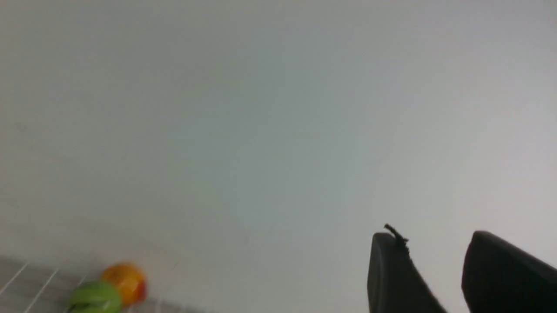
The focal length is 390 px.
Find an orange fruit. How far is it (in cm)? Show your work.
Pixel: (124, 282)
Edges: (117, 290), (142, 270)
Size in the image = √((142 − 117)² + (290 − 270)²) = 32 px
Real size ≈ 4.2 cm
Depth = focal length × real size ÷ size in the image = 390 × 4.2 ÷ 32 = 51.2 cm
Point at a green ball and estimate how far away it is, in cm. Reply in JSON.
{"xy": [93, 298], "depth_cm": 48.7}
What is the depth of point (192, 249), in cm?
55.1
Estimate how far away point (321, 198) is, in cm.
53.9
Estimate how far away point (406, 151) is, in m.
0.53
